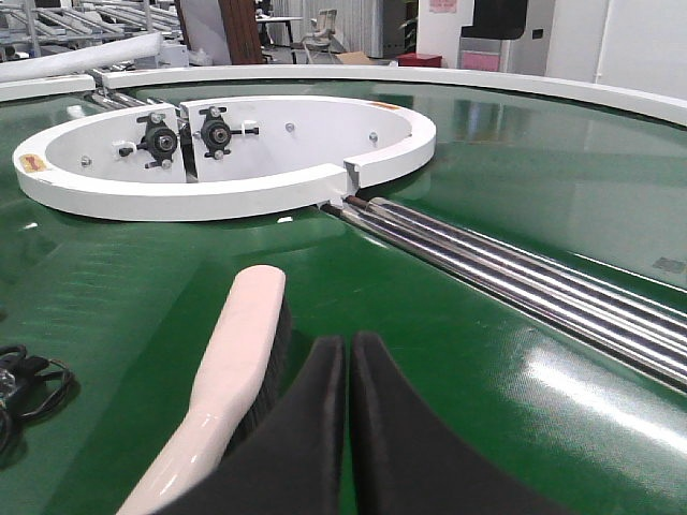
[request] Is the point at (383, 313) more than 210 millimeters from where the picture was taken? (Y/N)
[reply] Y
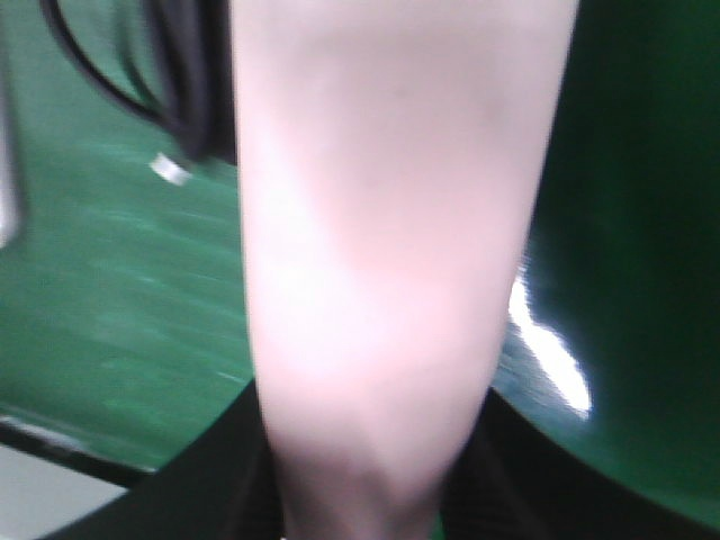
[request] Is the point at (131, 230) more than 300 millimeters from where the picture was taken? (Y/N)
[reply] N
